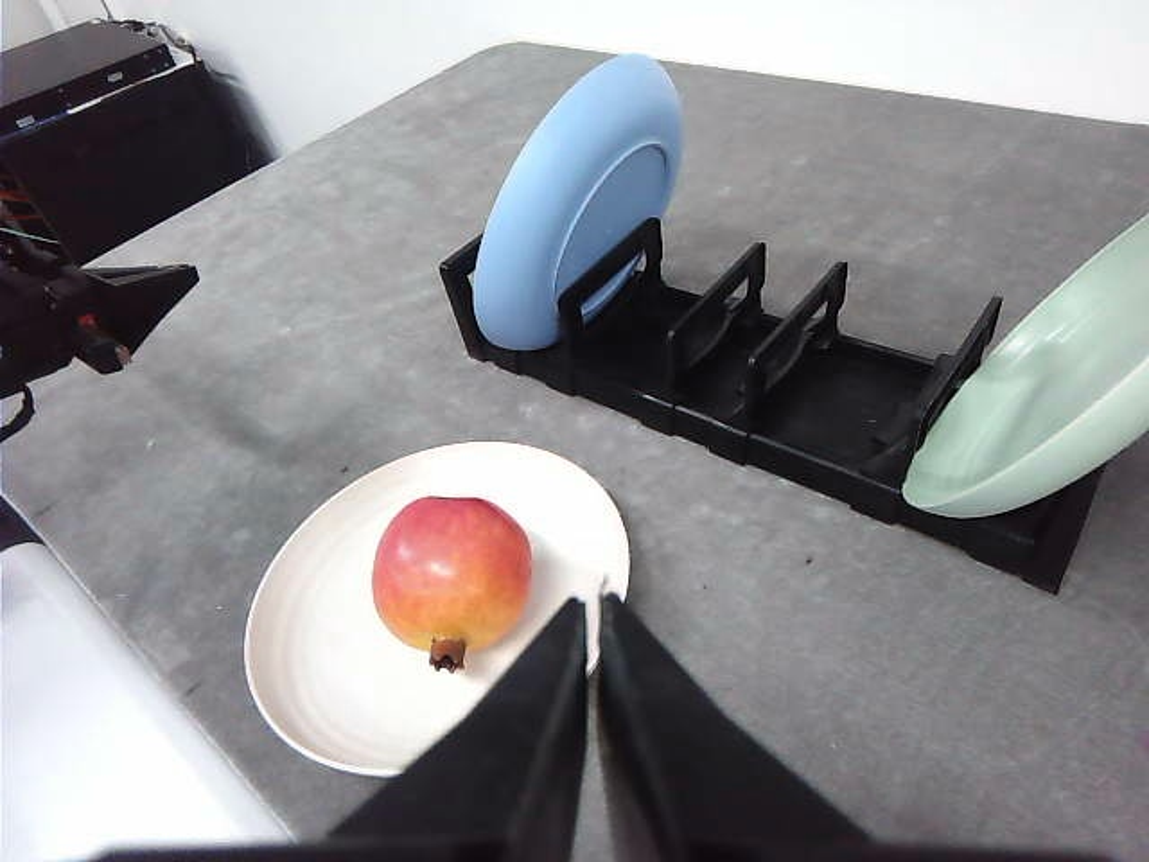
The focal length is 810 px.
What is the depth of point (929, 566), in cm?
40.9
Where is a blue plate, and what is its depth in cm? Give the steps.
Pixel: (586, 200)
Edge pixels: (476, 317), (672, 83)
Size in pixels = √((672 - 476)² + (317 - 83)²) = 305 px
Real size ≈ 18.3 cm
Distance from the camera = focal length · real size / size in pixels = 810 · 18.3 / 305 = 48.6 cm
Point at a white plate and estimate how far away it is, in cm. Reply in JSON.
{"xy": [333, 672], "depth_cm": 41.4}
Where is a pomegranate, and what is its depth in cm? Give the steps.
Pixel: (451, 575)
Edge pixels: (403, 639), (501, 511)
Size in pixels = √((501 - 403)² + (639 - 511)²) = 161 px
Real size ≈ 7.8 cm
Distance from the camera = focal length · real size / size in pixels = 810 · 7.8 / 161 = 39.2 cm
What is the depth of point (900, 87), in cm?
78.5
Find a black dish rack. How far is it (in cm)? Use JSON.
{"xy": [772, 387], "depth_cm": 49.0}
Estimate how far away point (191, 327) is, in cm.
69.2
